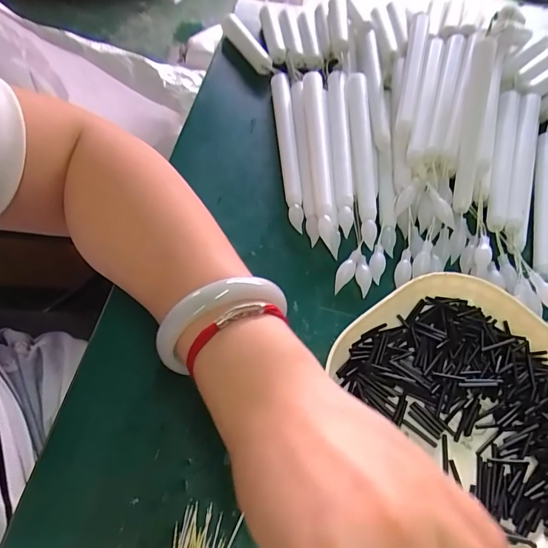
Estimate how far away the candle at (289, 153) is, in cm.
33.5
